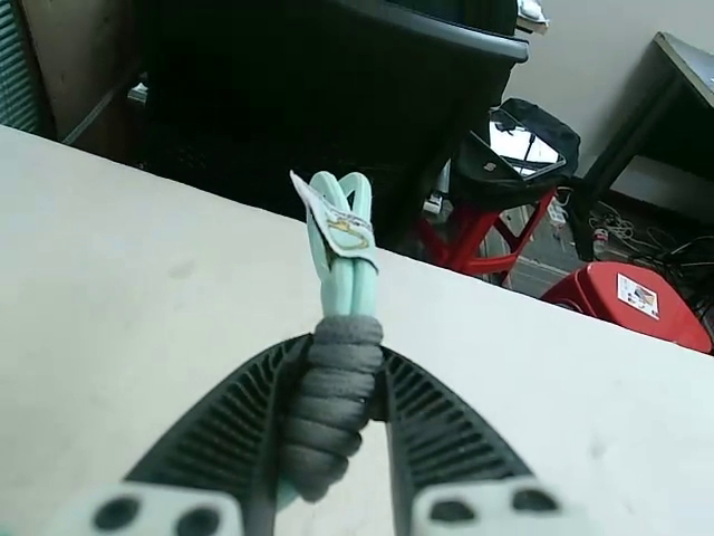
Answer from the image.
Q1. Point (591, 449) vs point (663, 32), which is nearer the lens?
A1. Point (591, 449)

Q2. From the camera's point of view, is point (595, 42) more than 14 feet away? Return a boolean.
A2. False

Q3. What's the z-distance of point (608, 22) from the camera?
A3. 6.4 feet

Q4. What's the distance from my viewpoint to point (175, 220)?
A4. 1.4 feet

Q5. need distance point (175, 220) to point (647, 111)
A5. 7.3 feet

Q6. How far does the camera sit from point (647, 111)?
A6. 6.9 feet

